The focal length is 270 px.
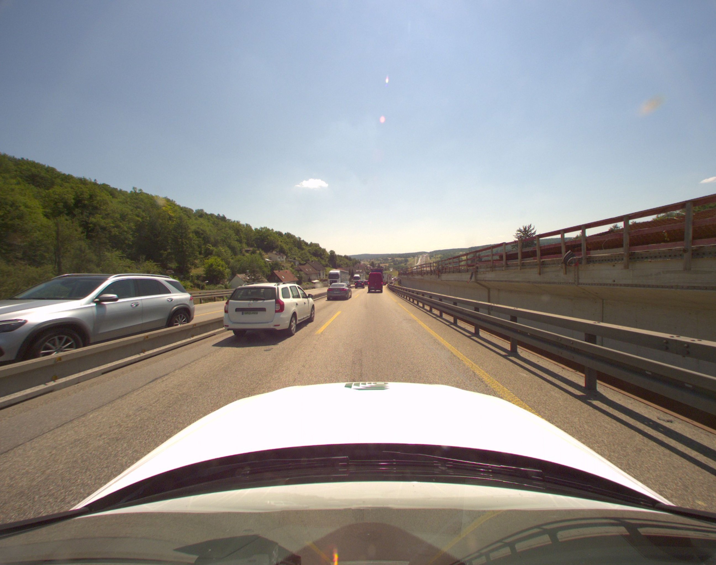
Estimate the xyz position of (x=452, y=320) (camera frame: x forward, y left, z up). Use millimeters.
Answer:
(10451, -3502, -1528)

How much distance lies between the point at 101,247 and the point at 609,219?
71.1 m

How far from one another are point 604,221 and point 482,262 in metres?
11.1

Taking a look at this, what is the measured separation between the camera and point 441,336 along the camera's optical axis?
7.34 meters

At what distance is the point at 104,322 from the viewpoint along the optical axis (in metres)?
5.58

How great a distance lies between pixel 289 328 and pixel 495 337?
5875mm

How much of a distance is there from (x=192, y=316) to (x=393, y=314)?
7.97 metres

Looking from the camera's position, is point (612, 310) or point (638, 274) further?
point (612, 310)

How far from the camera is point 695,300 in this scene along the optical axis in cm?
766

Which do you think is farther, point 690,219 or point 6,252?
point 6,252

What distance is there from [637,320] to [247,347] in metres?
13.3

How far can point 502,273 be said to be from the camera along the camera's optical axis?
1716 cm

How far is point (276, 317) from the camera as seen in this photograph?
6498mm

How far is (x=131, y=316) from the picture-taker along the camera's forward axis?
20.1 ft

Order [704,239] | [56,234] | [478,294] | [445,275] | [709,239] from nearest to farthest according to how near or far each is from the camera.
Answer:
[709,239], [704,239], [478,294], [445,275], [56,234]

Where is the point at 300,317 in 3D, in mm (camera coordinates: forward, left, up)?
(8407, 1976, -1152)

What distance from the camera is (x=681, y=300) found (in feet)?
26.3

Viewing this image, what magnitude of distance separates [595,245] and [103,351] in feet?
52.0

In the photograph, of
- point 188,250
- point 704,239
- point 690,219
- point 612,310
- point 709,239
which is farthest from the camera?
point 188,250

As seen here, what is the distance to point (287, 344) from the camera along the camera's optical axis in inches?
263

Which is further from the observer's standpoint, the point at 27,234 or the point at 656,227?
the point at 27,234

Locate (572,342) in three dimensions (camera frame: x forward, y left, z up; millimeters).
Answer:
(3648, -2853, -829)

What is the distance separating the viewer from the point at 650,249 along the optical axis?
826cm
